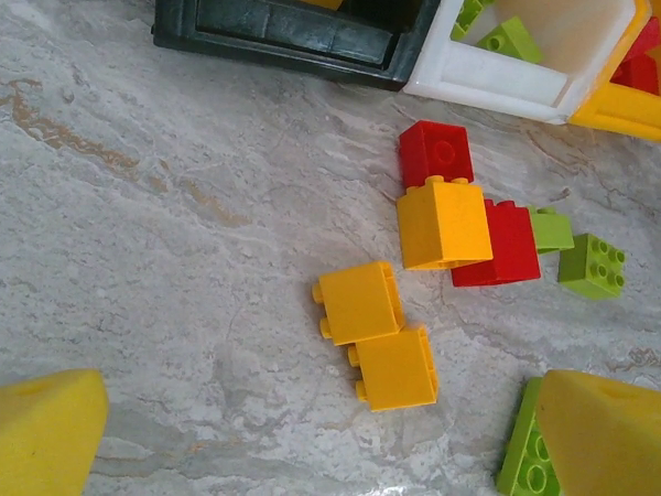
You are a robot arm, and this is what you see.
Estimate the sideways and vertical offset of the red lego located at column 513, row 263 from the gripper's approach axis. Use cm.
It's 9.8 centimeters right and 3.7 centimeters down in the gripper's frame.
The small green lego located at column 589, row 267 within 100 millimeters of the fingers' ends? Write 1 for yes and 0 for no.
0
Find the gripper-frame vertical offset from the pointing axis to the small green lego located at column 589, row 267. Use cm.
Move the gripper 5.9 centimeters down.
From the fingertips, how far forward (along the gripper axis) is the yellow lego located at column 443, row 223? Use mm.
118 millimeters.
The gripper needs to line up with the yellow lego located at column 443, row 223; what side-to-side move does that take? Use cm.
Just about 5.8 centimeters right.
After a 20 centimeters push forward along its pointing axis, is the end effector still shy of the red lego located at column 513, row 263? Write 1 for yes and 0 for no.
0
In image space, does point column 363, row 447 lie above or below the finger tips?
Point column 363, row 447 appears below the finger tips in the shot.
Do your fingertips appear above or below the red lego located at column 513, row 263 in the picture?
In the picture, the fingertips are below the red lego located at column 513, row 263.
